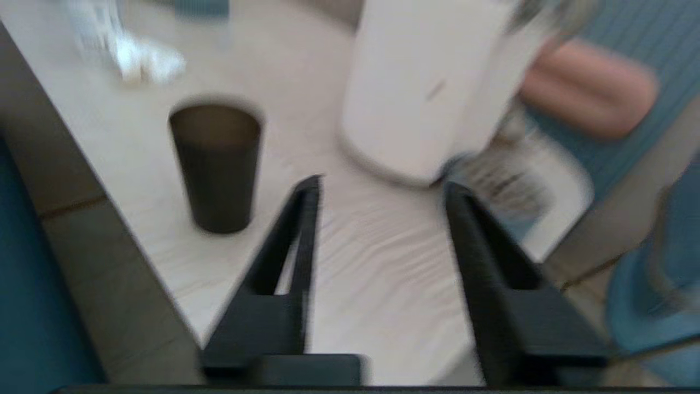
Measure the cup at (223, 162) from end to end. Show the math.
True span: about 12.9 cm
Opposite edges: (210, 103), (240, 230)
Span in the image = sqrt((240 - 210)^2 + (230 - 103)^2) = 130 px
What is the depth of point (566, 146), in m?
1.213
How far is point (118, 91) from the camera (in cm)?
54.6
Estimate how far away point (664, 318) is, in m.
0.758
